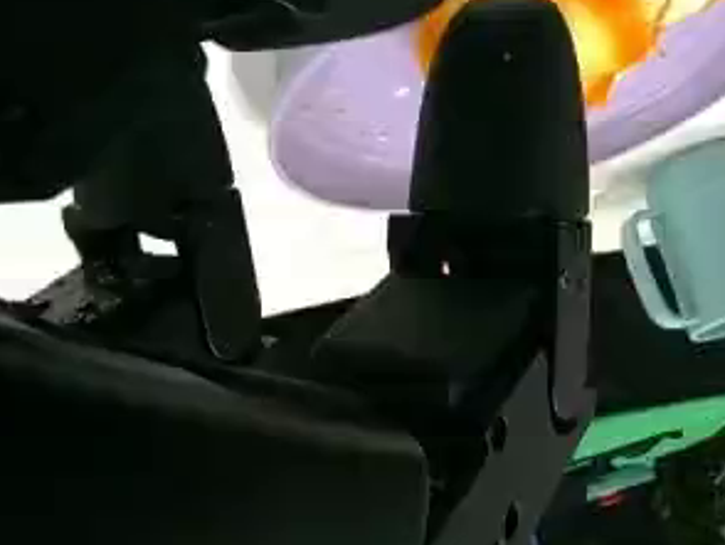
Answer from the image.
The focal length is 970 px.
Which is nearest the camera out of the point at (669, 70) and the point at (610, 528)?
the point at (669, 70)

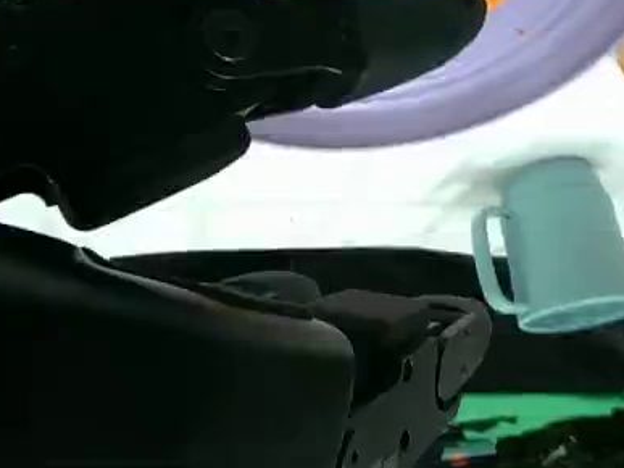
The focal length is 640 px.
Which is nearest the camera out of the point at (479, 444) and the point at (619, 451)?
the point at (479, 444)

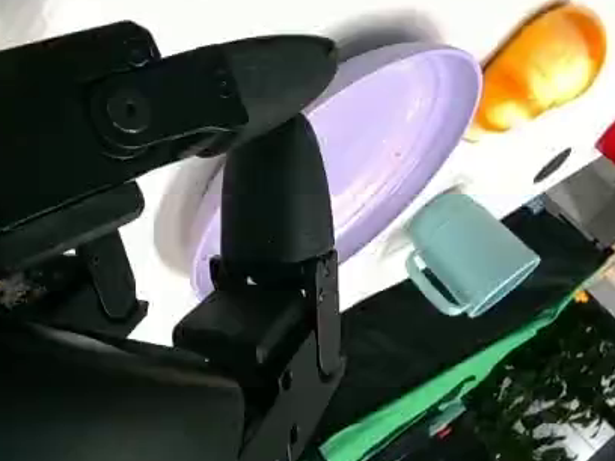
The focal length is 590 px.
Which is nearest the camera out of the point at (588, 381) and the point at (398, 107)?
the point at (398, 107)

